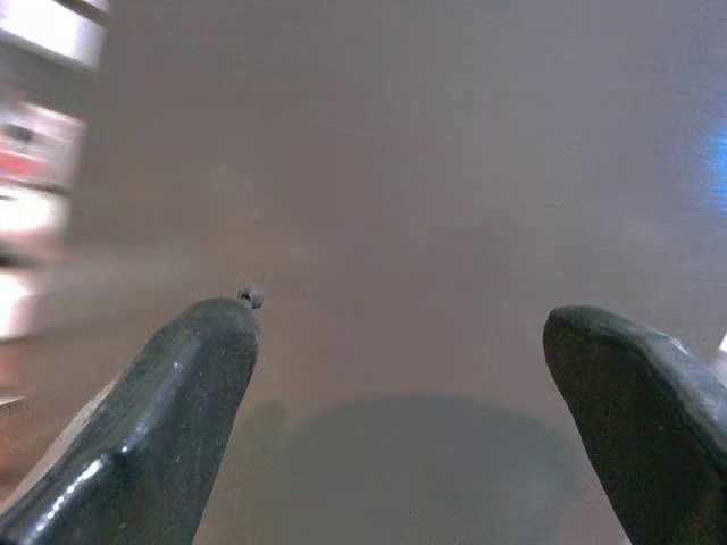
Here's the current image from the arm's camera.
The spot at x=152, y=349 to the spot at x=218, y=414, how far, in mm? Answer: About 16 millimeters
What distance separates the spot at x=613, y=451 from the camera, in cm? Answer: About 7.8 centimeters
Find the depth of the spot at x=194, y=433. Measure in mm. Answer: About 68 millimeters
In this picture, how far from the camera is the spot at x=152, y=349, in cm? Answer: About 7.1 centimeters
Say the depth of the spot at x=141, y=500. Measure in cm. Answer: About 5.7 centimeters
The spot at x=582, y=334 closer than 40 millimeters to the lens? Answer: Nope
